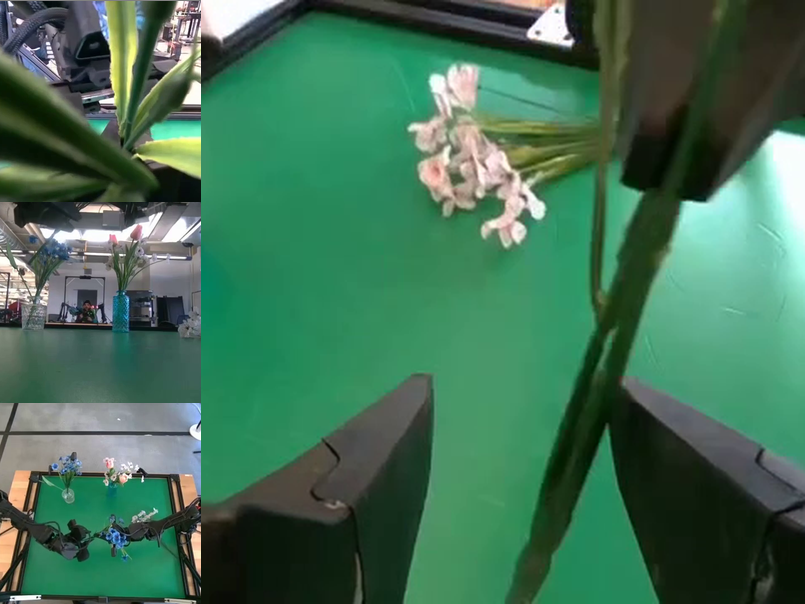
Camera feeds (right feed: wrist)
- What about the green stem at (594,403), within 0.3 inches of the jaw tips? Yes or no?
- No
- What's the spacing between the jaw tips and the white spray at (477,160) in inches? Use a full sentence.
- Measured at the fingertips, my distance to the white spray at (477,160) is 12.8 inches.
